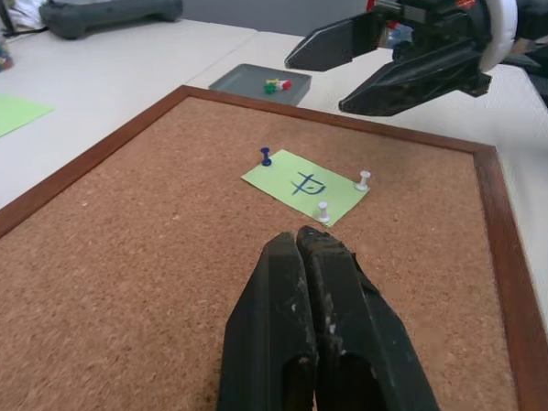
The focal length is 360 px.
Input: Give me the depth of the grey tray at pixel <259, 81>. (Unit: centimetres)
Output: 41.0 cm
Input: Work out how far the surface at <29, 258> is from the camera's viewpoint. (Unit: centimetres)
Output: 18.2 cm
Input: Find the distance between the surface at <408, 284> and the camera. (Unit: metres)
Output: 0.183 m
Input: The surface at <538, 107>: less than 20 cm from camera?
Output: No
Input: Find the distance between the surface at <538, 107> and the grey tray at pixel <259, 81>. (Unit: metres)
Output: 0.313 m
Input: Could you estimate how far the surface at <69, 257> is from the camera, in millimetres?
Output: 184 mm
